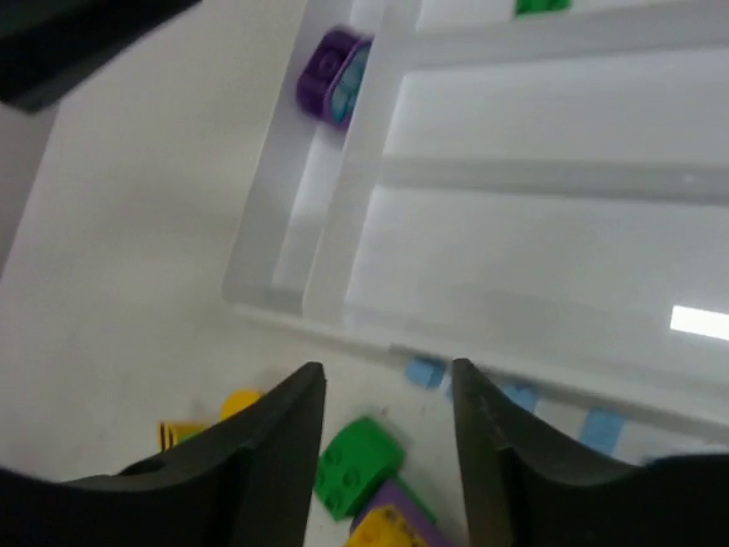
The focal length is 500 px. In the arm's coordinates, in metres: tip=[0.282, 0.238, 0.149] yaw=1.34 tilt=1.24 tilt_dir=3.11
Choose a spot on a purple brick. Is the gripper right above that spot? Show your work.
Purple brick: at (330, 61)
Going straight down, the gripper lands at: (515, 409)
Gap right in the picture ~ -0.084 m
Gap up in the picture ~ 0.212 m
Picture right, in the arm's axes = (cos(yaw), sin(yaw)) = (cos(1.34), sin(1.34)) = (0.229, 0.973)
Picture up, in the arm's axes = (-sin(yaw), cos(yaw)) = (-0.973, 0.229)
Move = gap right * picture right + gap up * picture up = -0.084 * (0.229, 0.973) + 0.212 * (-0.973, 0.229) = (-0.226, -0.033) m
Target = tip + move = (0.282, 0.238) + (-0.226, -0.033) = (0.056, 0.205) m
Length of the move = sqrt((-0.226)**2 + (-0.033)**2) = 0.228 m
Lined up (within 0.02 m)? 0.228 >= 0.02, so no
